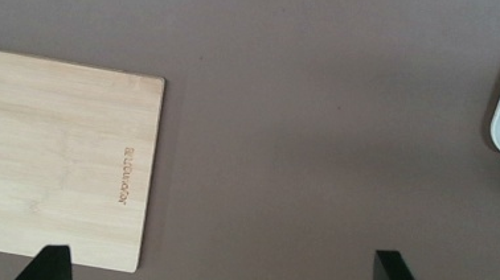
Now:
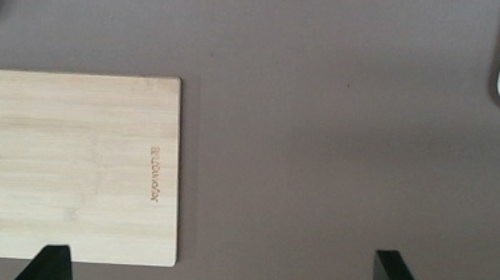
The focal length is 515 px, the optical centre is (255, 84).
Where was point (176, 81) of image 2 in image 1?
[160, 81]
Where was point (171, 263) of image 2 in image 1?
[132, 269]
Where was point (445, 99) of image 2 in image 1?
[435, 134]
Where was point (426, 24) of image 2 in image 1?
[427, 54]
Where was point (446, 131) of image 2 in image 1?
[432, 166]
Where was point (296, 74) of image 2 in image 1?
[287, 89]
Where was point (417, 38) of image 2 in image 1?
[415, 68]
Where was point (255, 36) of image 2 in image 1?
[249, 44]
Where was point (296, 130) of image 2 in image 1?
[280, 147]
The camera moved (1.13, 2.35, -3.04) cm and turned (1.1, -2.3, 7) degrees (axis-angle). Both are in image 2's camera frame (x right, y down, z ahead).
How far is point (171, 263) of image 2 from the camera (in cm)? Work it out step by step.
In image 1: (132, 269)
Lens distortion: small
Without the rotation = (132, 269) rotated by (-1.1, 2.3, -7) degrees = (177, 291)
Shift in y = 291 − 263 = 28 px
Pixels from centre = 291 − 84 = 207 px
Depth = (focal length × move down − pixels from centre × move ahead) ÷ shift = (515 × 2.35 − 207 × (-3.04)) ÷ 28 = (1210.25 − (-629.28)) ÷ 28 = 1839.53 ÷ 28 = 65.7 cm
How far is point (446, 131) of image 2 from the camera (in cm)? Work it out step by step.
In image 1: (432, 166)
Lens distortion: small
Without the rotation = (432, 166) rotated by (-1.1, 2.3, -7) degrees = (465, 154)
Shift in y = 154 − 131 = 23 px
Pixels from centre = 154 − 84 = 70 px
Depth = (focal length × move down − pixels from centre × move ahead) ÷ shift = (515 × 2.35 − 70 × (-3.04)) ÷ 23 = (1210.25 − (-212.8)) ÷ 23 = 1423.05 ÷ 23 = 61.9 cm
